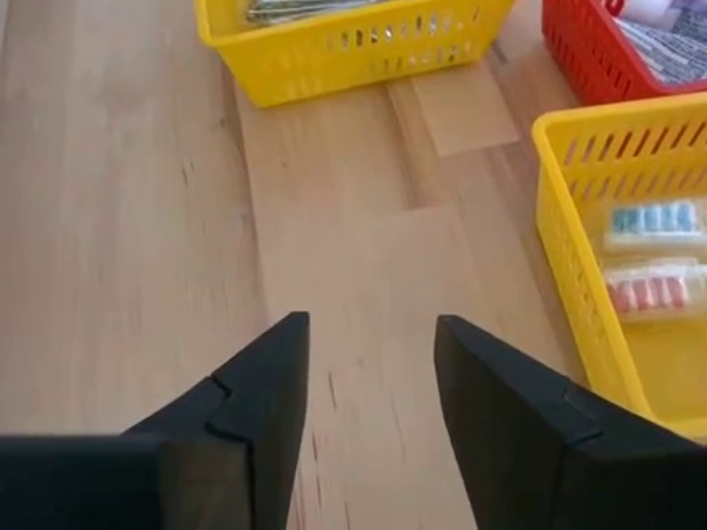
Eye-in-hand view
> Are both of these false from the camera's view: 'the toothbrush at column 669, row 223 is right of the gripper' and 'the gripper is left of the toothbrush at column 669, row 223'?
No
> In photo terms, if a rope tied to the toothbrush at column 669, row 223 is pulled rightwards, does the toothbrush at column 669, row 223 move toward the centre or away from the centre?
Away from the centre
